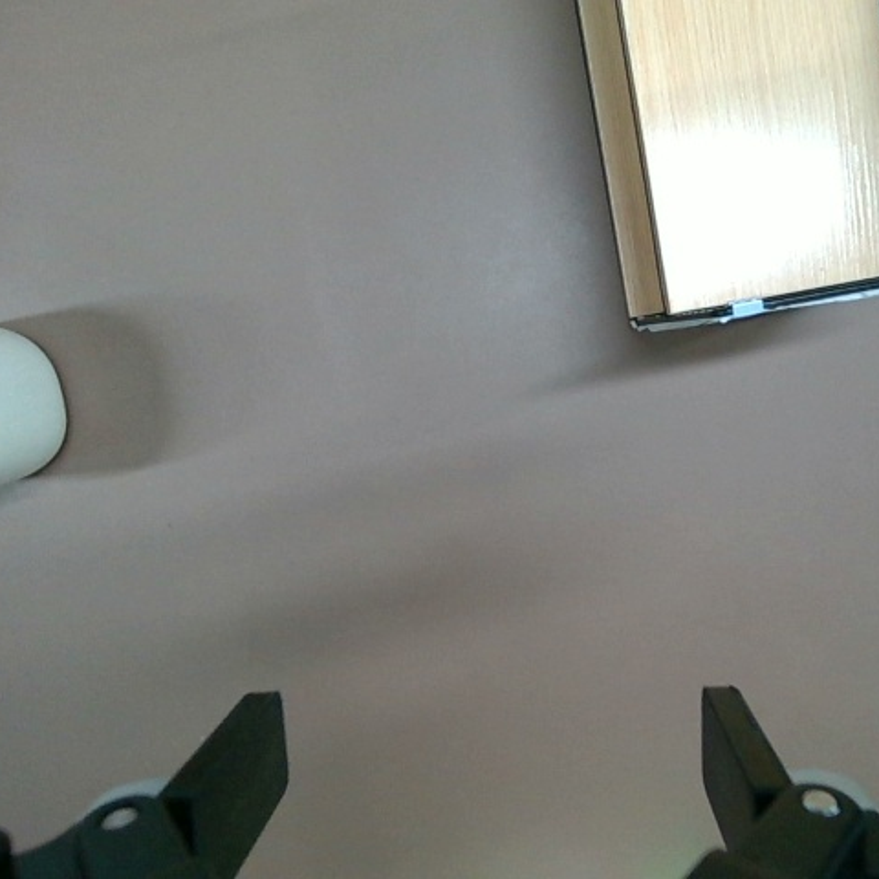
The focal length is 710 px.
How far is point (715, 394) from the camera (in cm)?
61.5
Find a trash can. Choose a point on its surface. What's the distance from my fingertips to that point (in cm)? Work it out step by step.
Where the fingertips would meet: pixel (500, 683), depth ≈ 15.5 cm
Trash can: pixel (4, 405), depth ≈ 50.1 cm
Forward = object depth − fingertip depth = 50.1 − 15.5 = 34.6 cm
Right of the fingertips ≈ -37.7 cm
Down from the fingertips ≈ -7.9 cm
Total distance = √(forward² + right² + down²) = √(34.6² + (-37.7)² + (-7.9)²) = 51.8 cm
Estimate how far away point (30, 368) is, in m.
0.543
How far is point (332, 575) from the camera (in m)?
0.619
